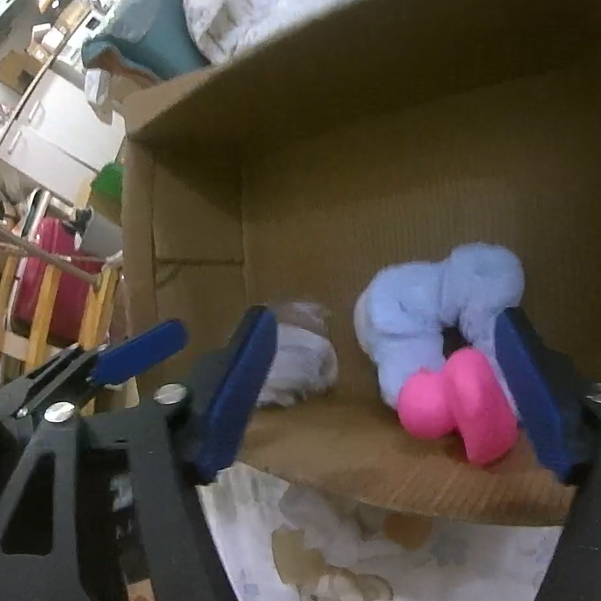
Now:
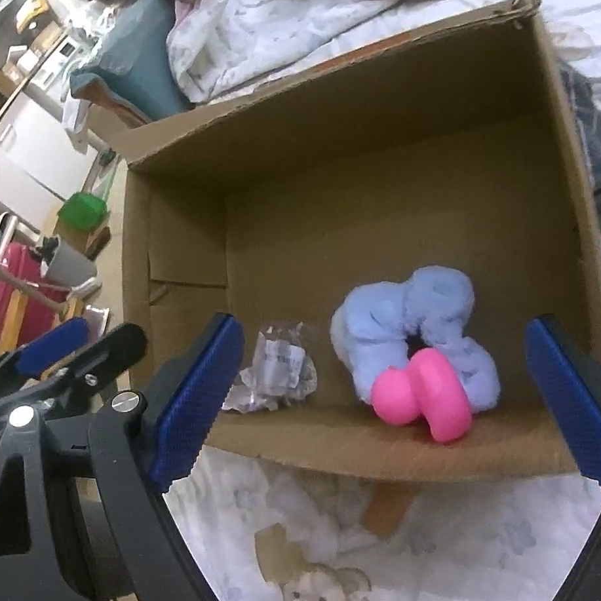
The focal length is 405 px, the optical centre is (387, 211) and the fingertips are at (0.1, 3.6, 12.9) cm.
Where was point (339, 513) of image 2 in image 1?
[361, 516]
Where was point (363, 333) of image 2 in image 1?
[390, 327]
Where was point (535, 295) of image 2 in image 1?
[596, 281]
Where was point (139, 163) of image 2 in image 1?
[139, 131]
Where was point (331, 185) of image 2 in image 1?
[356, 148]
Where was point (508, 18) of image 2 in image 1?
out of view
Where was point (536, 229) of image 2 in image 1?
[599, 201]
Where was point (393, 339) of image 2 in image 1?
[426, 333]
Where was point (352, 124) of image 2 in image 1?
[379, 75]
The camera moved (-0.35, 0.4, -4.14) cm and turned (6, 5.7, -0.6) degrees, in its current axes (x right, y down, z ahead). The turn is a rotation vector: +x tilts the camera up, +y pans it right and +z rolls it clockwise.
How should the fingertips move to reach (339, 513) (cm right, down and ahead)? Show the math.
In image 1: (361, 516)
Lens distortion: large, but it mostly cancels out here
Without the rotation = (361, 516) rotated by (-6, -5.7, 0.6) degrees = (312, 592)
Shift in y = 592 − 513 = 79 px
Pixels from centre = 592 − 211 = 381 px
Depth = (focal length × move down − pixels from centre × move ahead) / shift = (405 × 0.4 − 381 × (-4.14)) / 79 = (162 − (-1577.34)) / 79 = 1739.34 / 79 = 22.0 cm
Right of the camera ≈ -3.3 cm
Down from the camera ≈ 20.8 cm
From the fingertips = (right, down, depth) − fingertips = (-3.3, 20.8, 22.0) − (0.1, 3.6, 12.9) = (-3.4, 17.2, 9.1) cm
Between the fingers? no
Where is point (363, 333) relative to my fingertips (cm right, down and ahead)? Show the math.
In image 1: (390, 327)
Lens distortion: small
Without the rotation = (390, 327) rotated by (-6, -5.7, 0.6) degrees = (347, 375)
Shift in y = 375 − 333 = 42 px
Pixels from centre = 375 − 211 = 164 px
Depth = (focal length × move down − pixels from centre × move ahead) / shift = (405 × 0.4 − 164 × (-4.14)) / 42 = (162 − (-678.96)) / 42 = 840.96 / 42 = 20.0 cm
Right of the camera ≈ -1.2 cm
Down from the camera ≈ 6.3 cm
From the fingertips = (right, down, depth) − fingertips = (-1.2, 6.3, 20.0) − (0.1, 3.6, 12.9) = (-1.3, 2.7, 7.1) cm
Between the fingers? no
